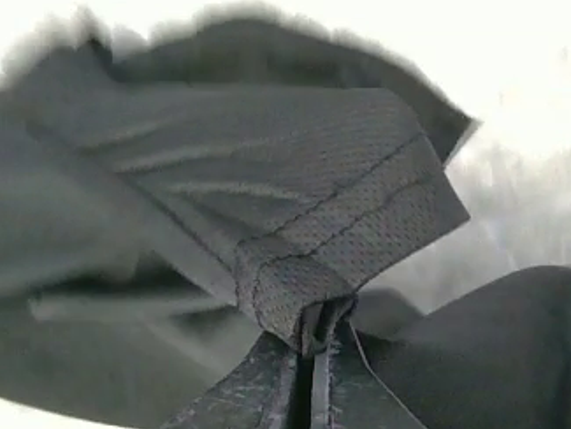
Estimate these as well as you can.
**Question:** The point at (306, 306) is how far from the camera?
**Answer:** Close to 12.9 centimetres.

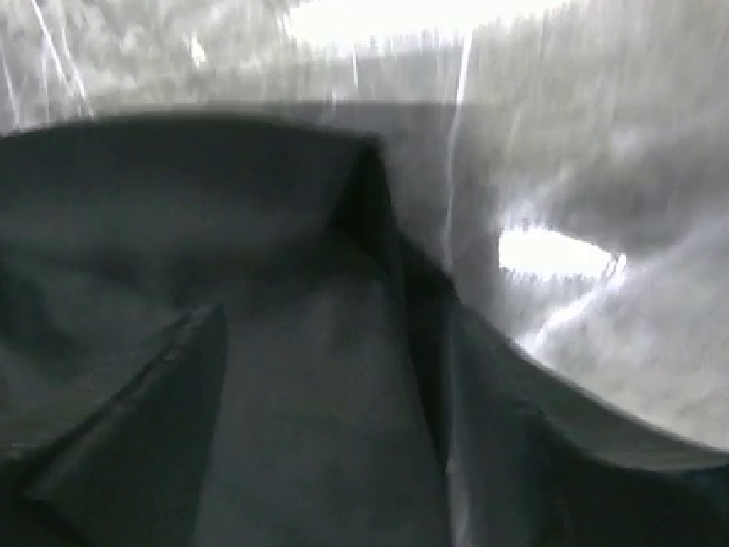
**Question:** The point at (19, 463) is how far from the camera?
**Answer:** Close to 6.3 centimetres.

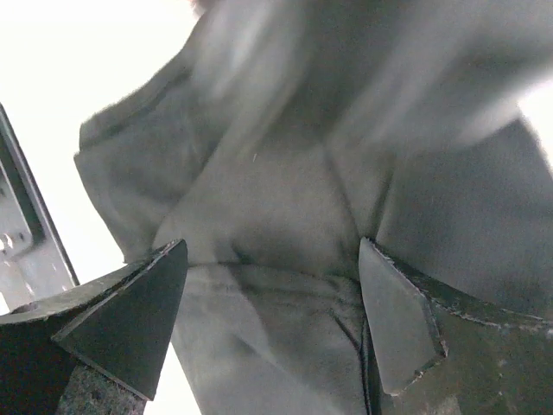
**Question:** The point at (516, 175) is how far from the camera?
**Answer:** Close to 12.1 centimetres.

